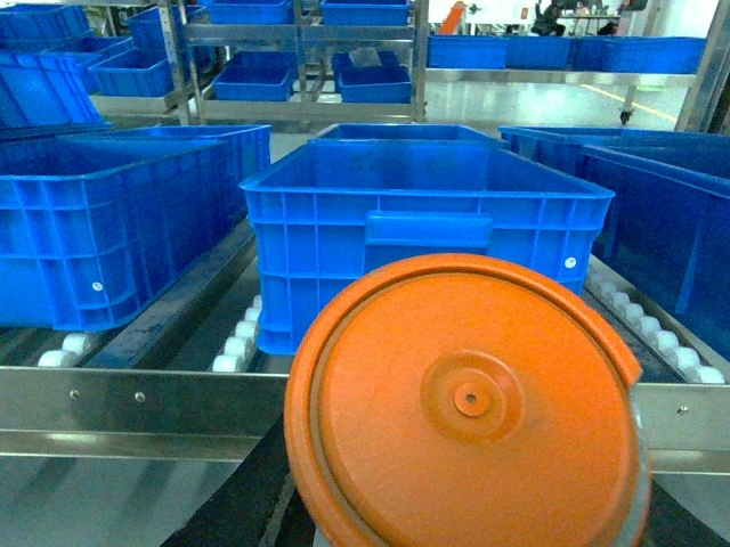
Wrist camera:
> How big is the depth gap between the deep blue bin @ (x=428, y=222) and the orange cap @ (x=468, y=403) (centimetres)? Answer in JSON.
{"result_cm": 31.8}
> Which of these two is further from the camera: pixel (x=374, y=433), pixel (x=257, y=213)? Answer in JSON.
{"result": "pixel (x=257, y=213)"}
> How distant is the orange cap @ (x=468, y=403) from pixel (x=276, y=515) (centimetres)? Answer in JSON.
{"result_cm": 3.1}
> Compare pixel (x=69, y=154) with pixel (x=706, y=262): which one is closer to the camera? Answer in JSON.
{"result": "pixel (x=706, y=262)"}
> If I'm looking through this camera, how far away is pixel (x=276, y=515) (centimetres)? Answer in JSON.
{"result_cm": 6.3}
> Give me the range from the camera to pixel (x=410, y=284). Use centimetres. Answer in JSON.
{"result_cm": 6.9}
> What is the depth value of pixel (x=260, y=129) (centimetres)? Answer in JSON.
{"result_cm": 109.7}
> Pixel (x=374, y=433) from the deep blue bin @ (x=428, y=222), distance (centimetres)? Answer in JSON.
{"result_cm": 32.9}
